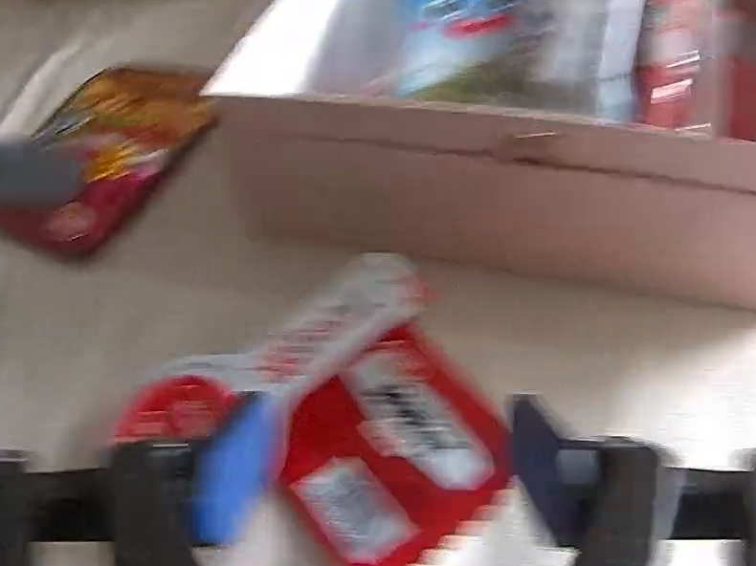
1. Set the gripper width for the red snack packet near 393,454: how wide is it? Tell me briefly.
That'd be about 6.0 centimeters.
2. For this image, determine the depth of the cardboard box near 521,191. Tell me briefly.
Looks like 21.6 centimeters.
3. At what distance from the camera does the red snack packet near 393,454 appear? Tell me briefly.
About 19.0 centimeters from the camera.
